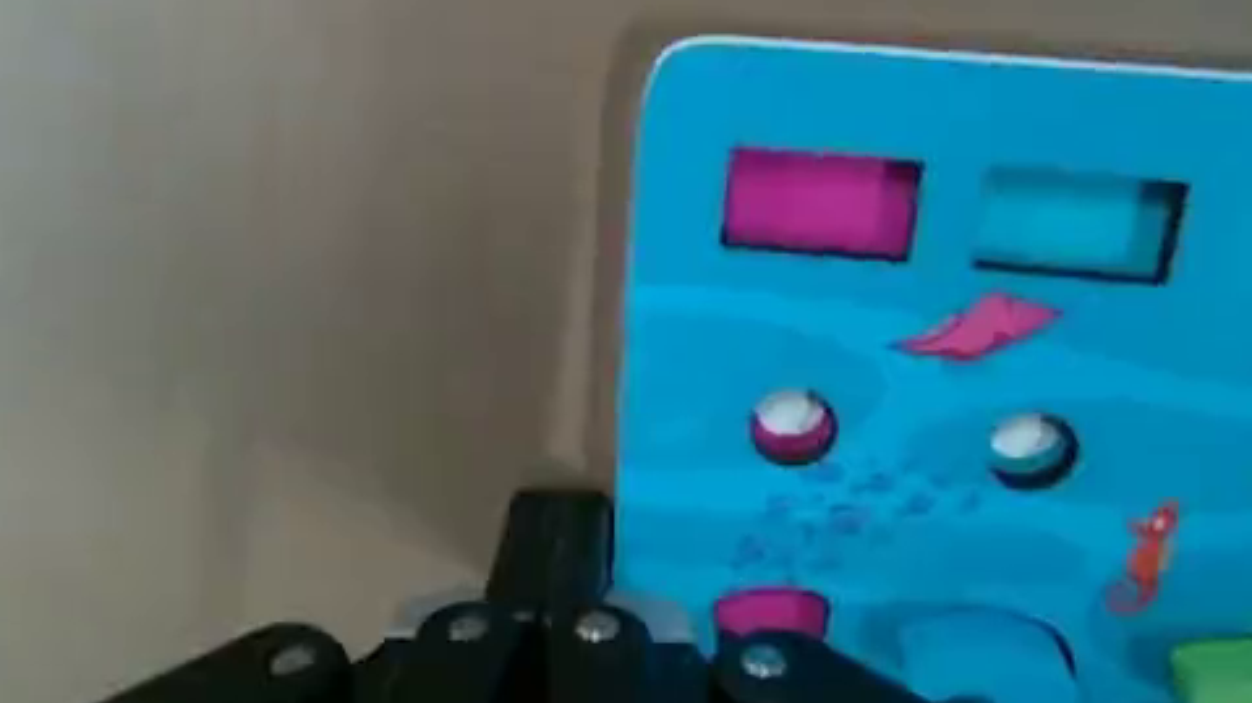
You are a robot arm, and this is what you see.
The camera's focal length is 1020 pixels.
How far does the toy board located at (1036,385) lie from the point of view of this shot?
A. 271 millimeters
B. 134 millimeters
B.
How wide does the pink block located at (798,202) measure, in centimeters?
1.3 centimeters
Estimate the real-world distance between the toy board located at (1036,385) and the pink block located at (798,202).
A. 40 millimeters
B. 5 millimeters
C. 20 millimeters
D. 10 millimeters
A.
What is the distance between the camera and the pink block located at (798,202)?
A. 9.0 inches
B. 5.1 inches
B.
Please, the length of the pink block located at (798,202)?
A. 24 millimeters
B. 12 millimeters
A.
